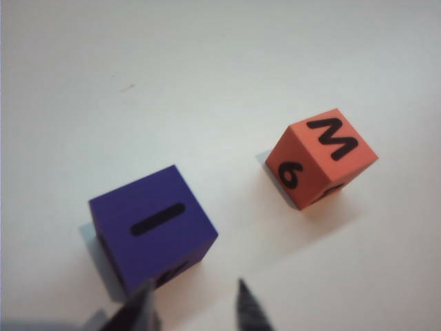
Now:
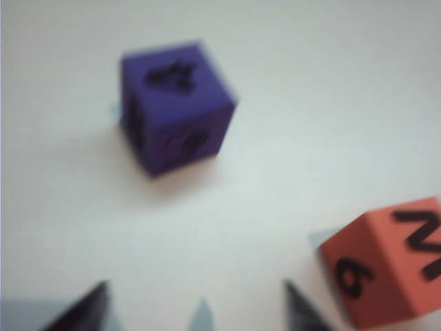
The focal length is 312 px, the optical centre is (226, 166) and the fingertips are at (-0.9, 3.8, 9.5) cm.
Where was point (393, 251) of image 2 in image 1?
[310, 147]
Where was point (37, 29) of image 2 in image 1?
out of view
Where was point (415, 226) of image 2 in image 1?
[324, 128]
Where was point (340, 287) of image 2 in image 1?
[283, 184]
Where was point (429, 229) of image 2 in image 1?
[334, 129]
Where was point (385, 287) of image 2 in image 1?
[310, 172]
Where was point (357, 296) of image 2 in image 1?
[295, 186]
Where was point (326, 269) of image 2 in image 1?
[272, 175]
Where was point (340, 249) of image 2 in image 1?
[278, 158]
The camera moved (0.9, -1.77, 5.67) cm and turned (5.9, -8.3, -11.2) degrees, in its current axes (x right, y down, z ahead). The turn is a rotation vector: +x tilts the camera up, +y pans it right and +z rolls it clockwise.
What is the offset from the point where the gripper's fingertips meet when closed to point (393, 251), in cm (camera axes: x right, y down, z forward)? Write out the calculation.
Match in image 1: (310, 147)
Lens distortion: small
With the camera's turn undone = (310, 147) rotated by (-5.9, 8.3, 11.2) degrees = (360, 201)
Disparity in y = 201 - 251 = -50 px
Pixels from centre = 201 - 166 = 35 px
Depth = (focal length × move down - pixels from centre × move ahead) / disparity = (312 × (-1.77) - 35 × 5.67) / (-50) = (-552.24 - 198.45) / (-50) = -750.69 / (-50) = 15.0 cm
Right of the camera = (x - centre x) × depth / focal length = (393 - 226) × 15.0 / 312 = 8.0 cm
Down from the camera = (y - centre y) × depth / focal length = (251 - 166) × 15.0 / 312 = 4.1 cm
Offset = (right, down, depth) - fingertips = (8.0, 4.1, 15.0) - (-0.9, 3.8, 9.5) = (8.9, 0.3, 5.5) cm
Between the fingers? no
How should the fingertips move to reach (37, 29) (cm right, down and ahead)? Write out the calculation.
Match in image 1: out of view, so can't triangulate
Depth ≈ 24.2 cm
Right of the camera = (x - centre x) × depth / focal length = (37 - 226) × 24.2 / 312 = -14.7 cm
Down from the camera = (y - centre y) × depth / focal length = (29 - 166) × 24.2 / 312 = -10.6 cm
Offset = (right, down, depth) - fingertips = (-14.7, -10.6, 24.2) - (-0.9, 3.8, 9.5) = (-13.8, -14.4, 14.7) cm
Between the fingers? no
